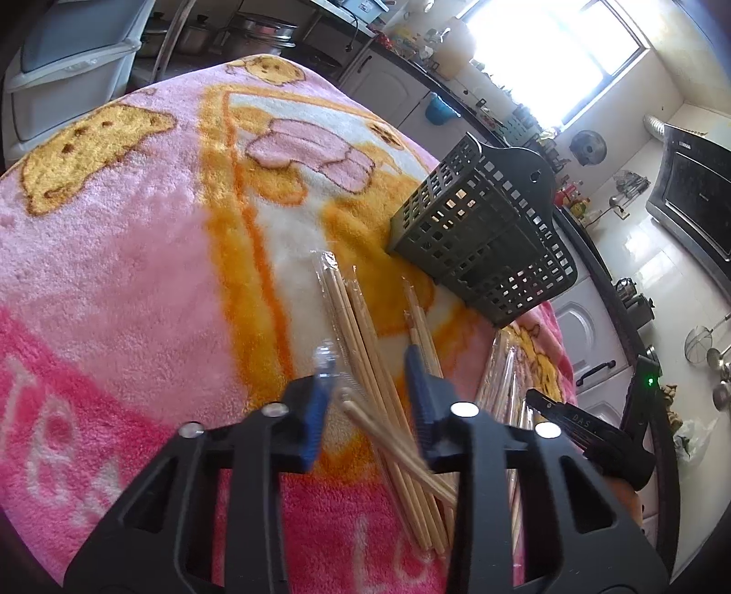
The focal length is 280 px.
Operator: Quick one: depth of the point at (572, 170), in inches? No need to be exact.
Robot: 60
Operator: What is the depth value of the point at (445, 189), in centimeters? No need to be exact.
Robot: 20
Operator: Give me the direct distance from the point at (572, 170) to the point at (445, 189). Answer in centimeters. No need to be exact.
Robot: 216
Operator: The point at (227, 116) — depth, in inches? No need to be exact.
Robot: 9
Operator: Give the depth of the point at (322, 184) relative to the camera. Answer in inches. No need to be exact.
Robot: 10
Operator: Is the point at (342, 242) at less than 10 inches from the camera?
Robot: Yes.
